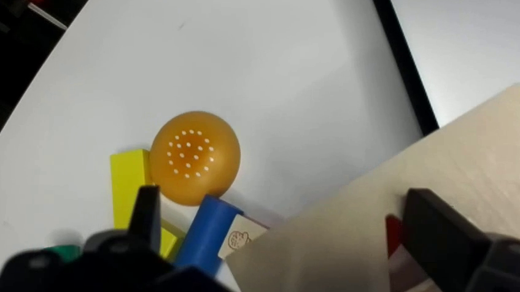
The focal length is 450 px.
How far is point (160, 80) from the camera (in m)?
0.36
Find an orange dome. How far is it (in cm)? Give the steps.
Location: (195, 148)
Edge pixels: (195, 111), (195, 205)
Apparent size = 205 - 111 = 94 px
True size: about 6.9 cm
Depth = focal length * true size / apparent size = 450 * 6.9 / 94 = 33.0 cm
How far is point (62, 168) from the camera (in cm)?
37.5
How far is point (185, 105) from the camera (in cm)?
34.4
